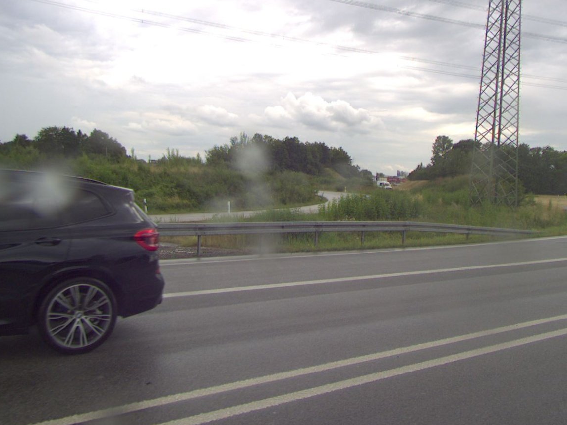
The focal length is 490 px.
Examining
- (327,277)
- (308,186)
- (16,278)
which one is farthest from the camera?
(308,186)

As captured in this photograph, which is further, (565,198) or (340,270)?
(565,198)

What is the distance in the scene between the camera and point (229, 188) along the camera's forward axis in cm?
4628

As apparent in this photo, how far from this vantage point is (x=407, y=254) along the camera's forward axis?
13.2 meters

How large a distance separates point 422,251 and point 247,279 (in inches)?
356

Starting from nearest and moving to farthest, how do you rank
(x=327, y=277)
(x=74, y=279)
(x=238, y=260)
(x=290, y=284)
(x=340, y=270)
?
(x=74, y=279), (x=238, y=260), (x=290, y=284), (x=327, y=277), (x=340, y=270)

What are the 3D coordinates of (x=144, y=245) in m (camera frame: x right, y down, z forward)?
(-1.41, 0.32, 4.96)

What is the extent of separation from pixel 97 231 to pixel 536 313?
18.7ft

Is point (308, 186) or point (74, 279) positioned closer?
point (74, 279)

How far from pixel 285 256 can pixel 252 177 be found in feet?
165

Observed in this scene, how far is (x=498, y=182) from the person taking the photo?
56791 millimetres

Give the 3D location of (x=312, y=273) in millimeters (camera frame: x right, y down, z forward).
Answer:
(572, 1134, 9530)

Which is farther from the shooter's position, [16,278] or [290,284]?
[290,284]

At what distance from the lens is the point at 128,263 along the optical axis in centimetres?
468

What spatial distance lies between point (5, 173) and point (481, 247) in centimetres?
3083

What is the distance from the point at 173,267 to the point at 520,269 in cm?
846

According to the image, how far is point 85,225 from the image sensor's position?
5026mm

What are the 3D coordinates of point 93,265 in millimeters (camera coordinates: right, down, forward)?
(-1804, 478, 4611)

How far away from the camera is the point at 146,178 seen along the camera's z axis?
41.8 meters

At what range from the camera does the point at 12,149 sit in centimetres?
3628

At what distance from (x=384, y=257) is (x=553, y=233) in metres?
14.6

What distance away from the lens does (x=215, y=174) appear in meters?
48.7

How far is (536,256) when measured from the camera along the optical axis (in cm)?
1322
